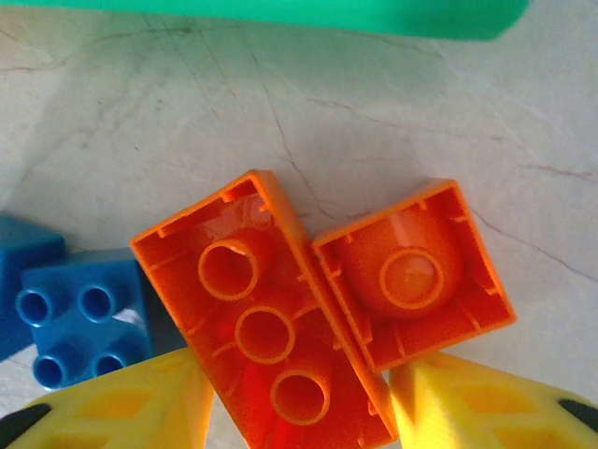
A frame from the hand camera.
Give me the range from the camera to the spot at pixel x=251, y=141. roughly 3.7 inches
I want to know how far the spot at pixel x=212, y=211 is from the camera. roughly 3.1 inches
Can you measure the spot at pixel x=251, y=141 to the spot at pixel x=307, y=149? roughly 0.6 inches
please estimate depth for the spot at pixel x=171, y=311 roughly 3.0 inches
